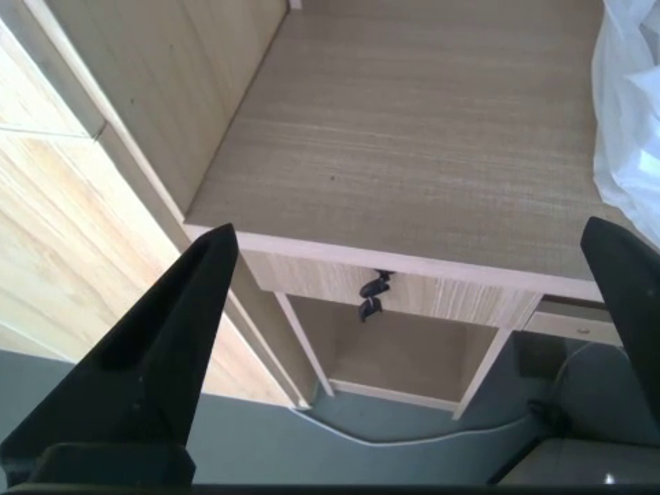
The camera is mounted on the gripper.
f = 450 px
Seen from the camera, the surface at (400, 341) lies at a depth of 92.8 cm.
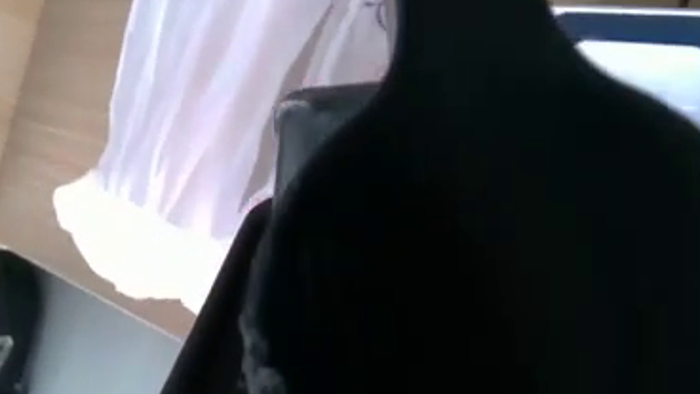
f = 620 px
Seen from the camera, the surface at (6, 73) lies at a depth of 66.5 cm.
